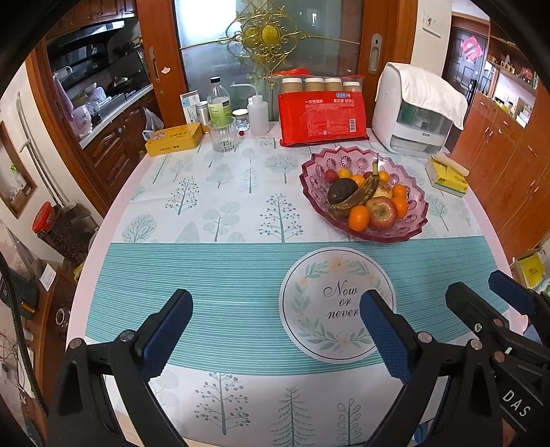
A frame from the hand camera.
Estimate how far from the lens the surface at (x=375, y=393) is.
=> ~22.7 cm
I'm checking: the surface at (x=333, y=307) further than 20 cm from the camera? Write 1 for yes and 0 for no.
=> 1
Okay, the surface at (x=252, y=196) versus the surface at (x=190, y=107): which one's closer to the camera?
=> The surface at (x=252, y=196)
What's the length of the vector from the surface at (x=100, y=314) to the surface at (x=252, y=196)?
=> ~42.5 cm
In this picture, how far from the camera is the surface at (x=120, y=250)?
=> ~38.5 cm
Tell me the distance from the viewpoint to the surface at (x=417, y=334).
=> ~6.6 cm
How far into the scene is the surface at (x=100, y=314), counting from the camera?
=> ~29.8 cm
